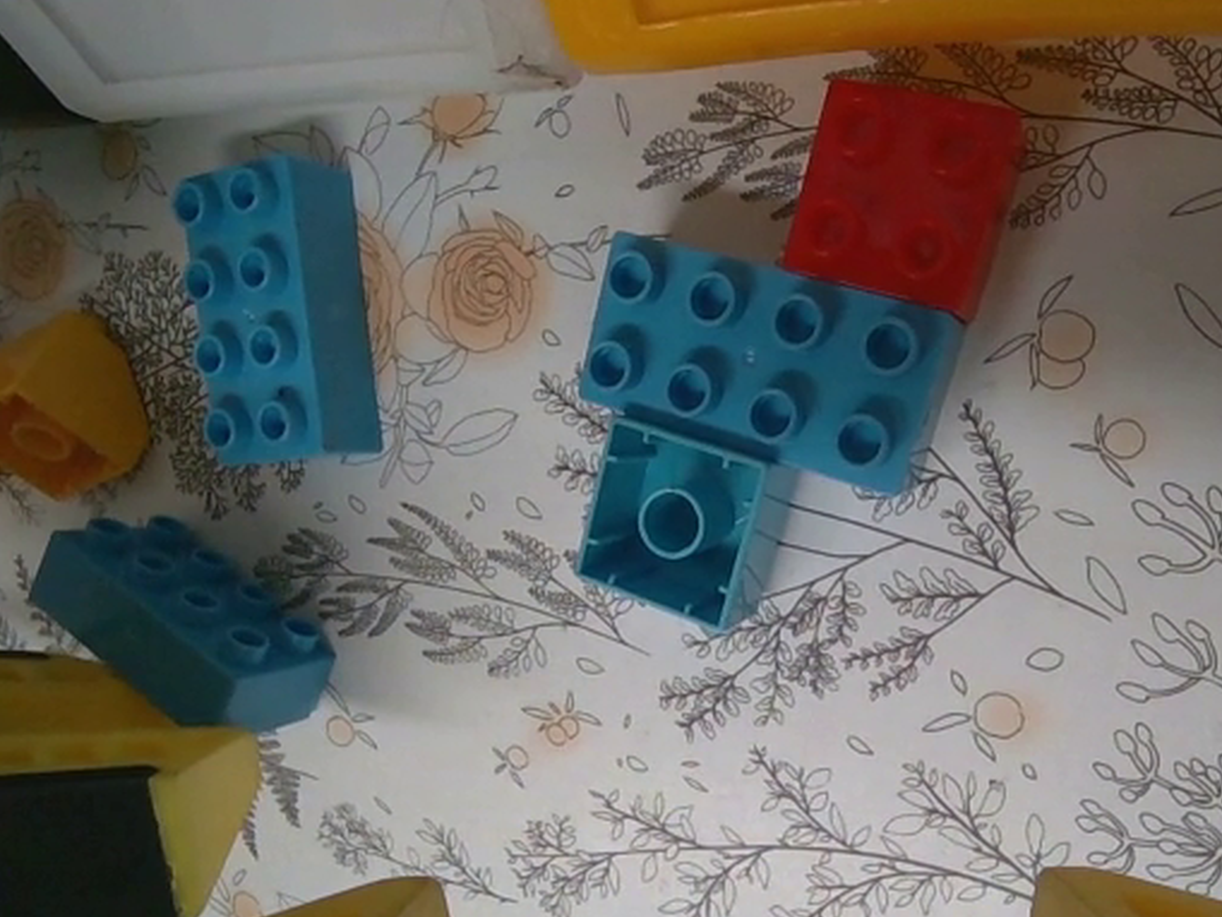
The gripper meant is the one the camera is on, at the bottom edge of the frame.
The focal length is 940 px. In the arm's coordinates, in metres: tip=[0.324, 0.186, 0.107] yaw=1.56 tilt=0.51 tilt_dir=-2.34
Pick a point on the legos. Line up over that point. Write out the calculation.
Legos: at (771, 356)
Going straight down, the gripper lands at: (918, 696)
Offset right in the picture: about -0.021 m
Offset up in the picture: about 0.063 m
Picture right, in the arm's axes = (cos(yaw), sin(yaw)) = (cos(1.56), sin(1.56)) = (0.011, 1.000)
Picture up, in the arm's axes = (-sin(yaw), cos(yaw)) = (-1.000, 0.011)
Move = offset right * picture right + offset up * picture up = -0.021 * (0.011, 1.000) + 0.063 * (-1.000, 0.011) = (-0.063, -0.020) m
New position = tip + move = (0.324, 0.186) + (-0.063, -0.020) = (0.261, 0.166) m
Length of the move = sqrt((-0.063)^2 + (-0.020)^2) = 0.066 m
Lined up to begin with (within 0.02 m)? 0.066 >= 0.02, so no
